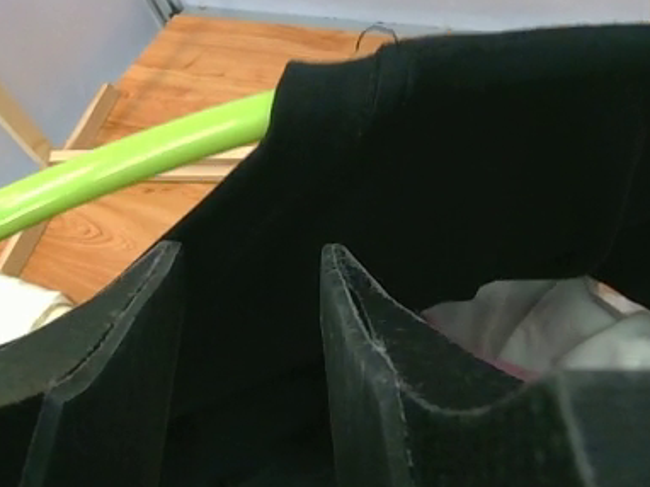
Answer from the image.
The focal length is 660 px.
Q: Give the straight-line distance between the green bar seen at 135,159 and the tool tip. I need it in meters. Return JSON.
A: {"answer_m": 0.036}
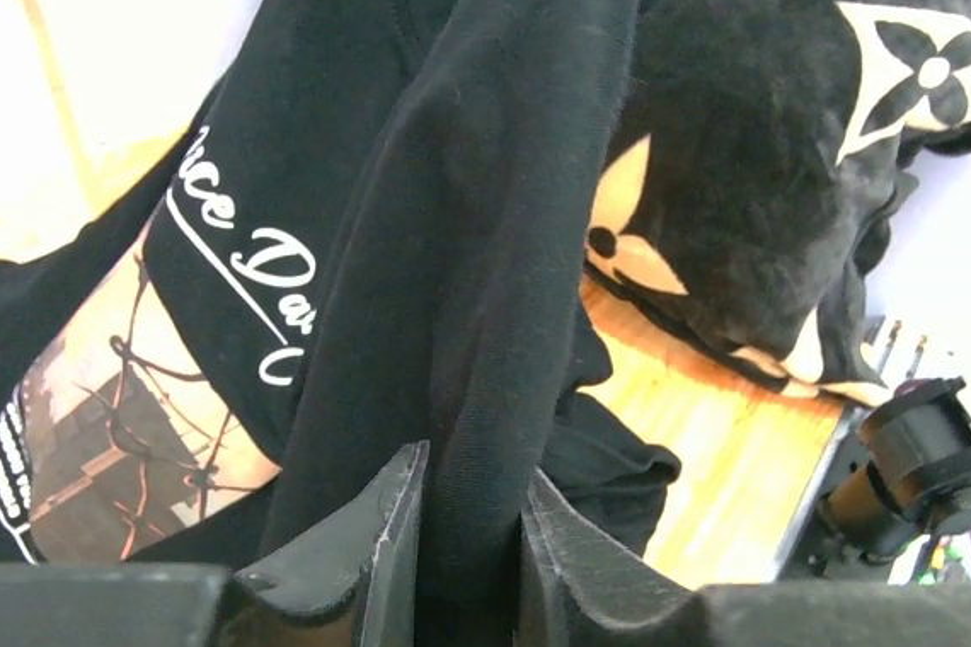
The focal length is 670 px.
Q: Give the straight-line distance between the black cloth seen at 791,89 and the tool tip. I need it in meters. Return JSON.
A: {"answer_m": 0.443}
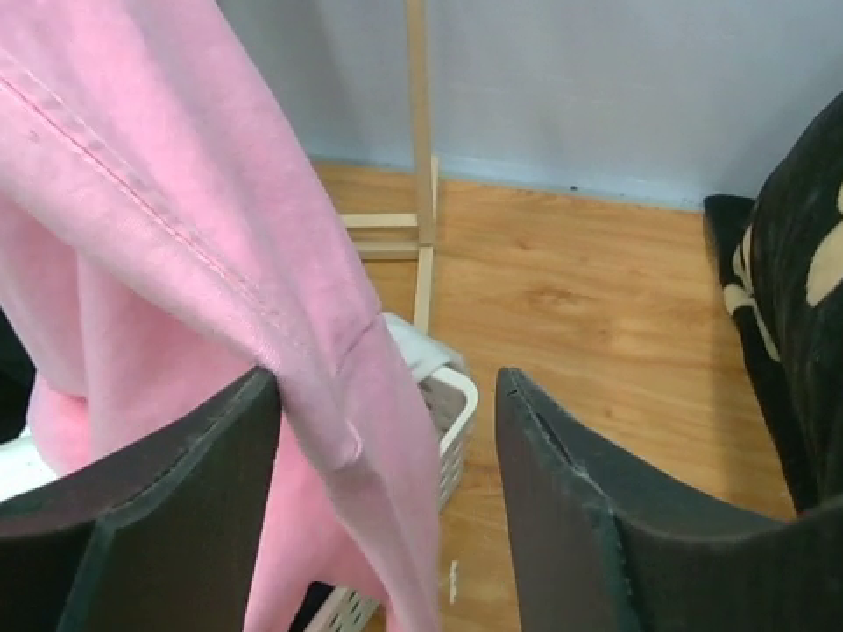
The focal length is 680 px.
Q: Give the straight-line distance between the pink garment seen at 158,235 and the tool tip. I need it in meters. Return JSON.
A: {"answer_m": 0.057}
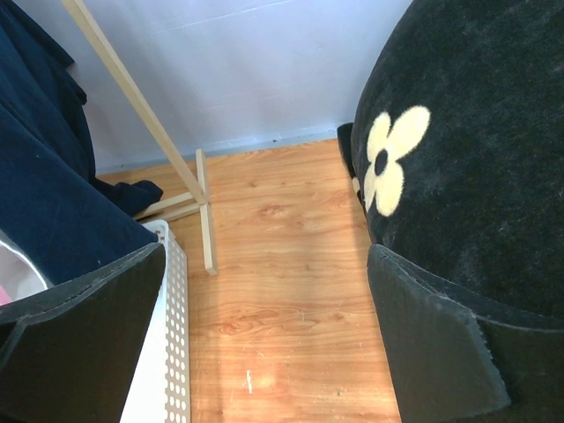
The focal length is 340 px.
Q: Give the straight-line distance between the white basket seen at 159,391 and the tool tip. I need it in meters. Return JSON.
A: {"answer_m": 0.286}
